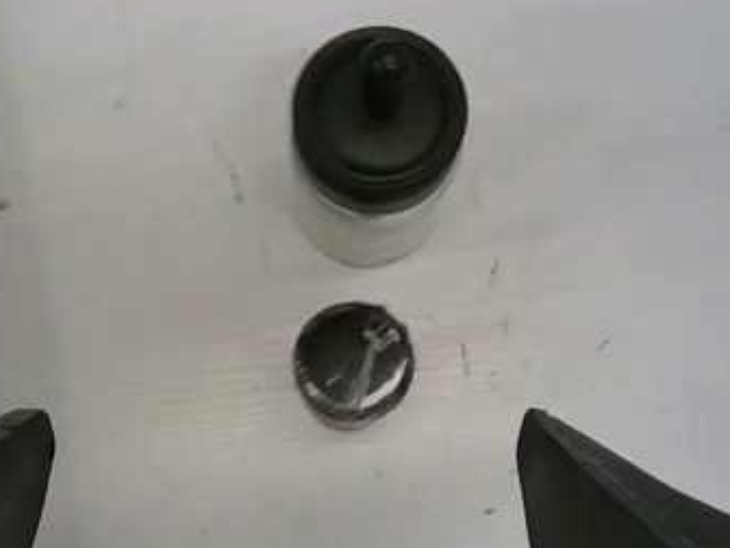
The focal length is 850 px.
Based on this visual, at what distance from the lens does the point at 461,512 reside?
37.6cm

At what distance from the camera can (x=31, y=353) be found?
382mm

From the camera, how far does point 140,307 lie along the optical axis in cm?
38.9

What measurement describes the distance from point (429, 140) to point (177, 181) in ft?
0.499

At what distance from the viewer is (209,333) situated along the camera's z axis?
38.8cm

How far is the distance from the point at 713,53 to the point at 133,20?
0.919 ft

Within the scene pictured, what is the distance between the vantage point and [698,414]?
0.389 meters

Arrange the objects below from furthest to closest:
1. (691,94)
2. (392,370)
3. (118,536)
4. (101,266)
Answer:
1. (691,94)
2. (101,266)
3. (118,536)
4. (392,370)

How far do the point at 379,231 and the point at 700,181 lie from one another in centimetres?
17.0

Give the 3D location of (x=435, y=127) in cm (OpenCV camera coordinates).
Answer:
(2.4, -4.9, 29.6)

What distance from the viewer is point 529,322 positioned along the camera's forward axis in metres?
0.394

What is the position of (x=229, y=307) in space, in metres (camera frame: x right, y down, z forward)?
(-0.063, 0.016, 0.390)

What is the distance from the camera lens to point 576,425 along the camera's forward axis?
386 mm

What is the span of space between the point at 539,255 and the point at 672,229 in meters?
0.064

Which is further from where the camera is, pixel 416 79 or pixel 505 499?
pixel 505 499

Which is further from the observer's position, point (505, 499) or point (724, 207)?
point (724, 207)

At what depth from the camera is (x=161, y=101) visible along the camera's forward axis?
40.9 centimetres

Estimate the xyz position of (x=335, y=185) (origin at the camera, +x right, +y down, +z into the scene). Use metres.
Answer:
(-0.011, -0.030, 0.302)

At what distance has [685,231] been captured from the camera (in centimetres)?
40.6

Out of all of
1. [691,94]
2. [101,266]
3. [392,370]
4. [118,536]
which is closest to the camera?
[392,370]

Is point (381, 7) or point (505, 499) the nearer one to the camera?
point (505, 499)

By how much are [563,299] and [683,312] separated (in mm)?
55

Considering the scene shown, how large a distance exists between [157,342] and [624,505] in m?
0.311
